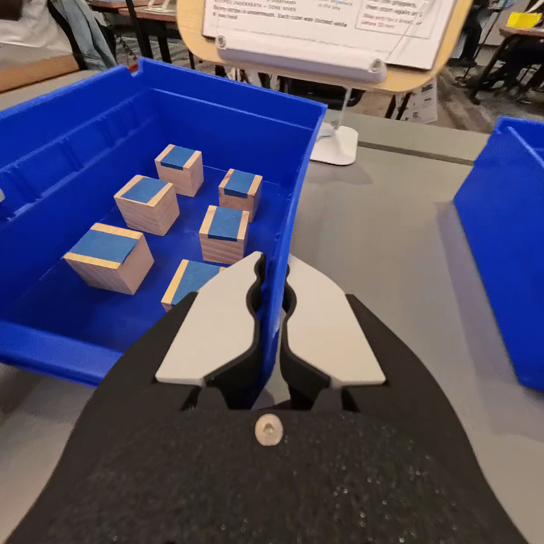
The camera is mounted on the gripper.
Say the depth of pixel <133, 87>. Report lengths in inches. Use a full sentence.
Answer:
The distance from the camera to pixel <133, 87> is 9.5 inches.
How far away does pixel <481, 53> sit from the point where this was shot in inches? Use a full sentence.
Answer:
The z-distance from the camera to pixel <481, 53> is 162.9 inches.
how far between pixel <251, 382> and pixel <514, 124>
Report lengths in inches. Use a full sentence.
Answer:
Pixel <251, 382> and pixel <514, 124> are 15.8 inches apart.
